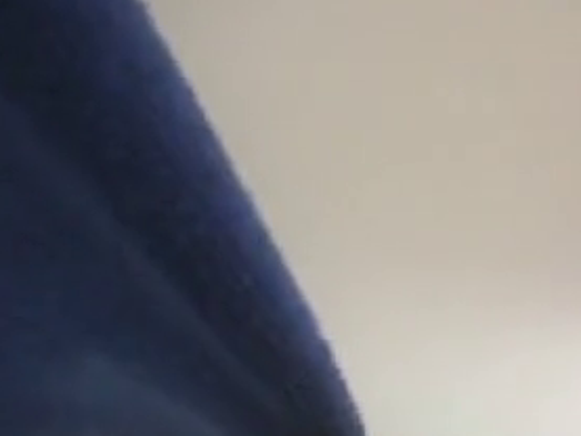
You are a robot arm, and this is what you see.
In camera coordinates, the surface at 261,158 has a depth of 10.7 in.
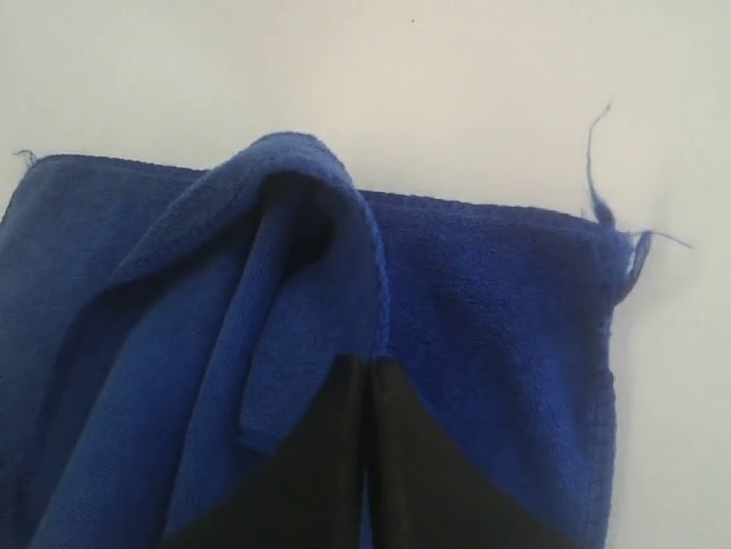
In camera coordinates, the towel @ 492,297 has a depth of 6.8 in.
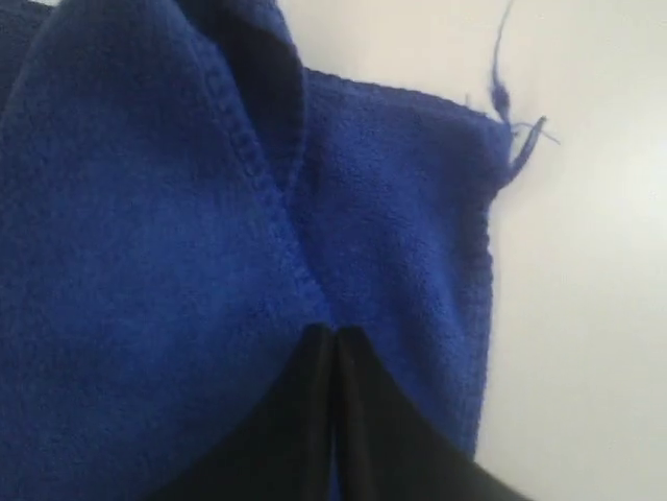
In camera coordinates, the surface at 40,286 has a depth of 4.6 in.
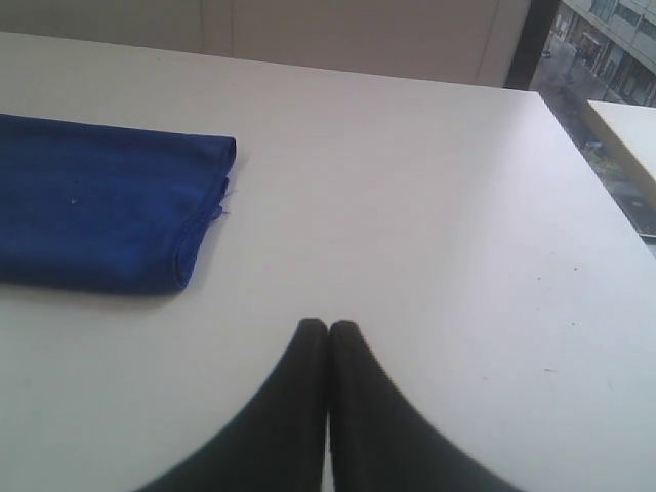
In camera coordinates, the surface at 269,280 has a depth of 14.0 in.
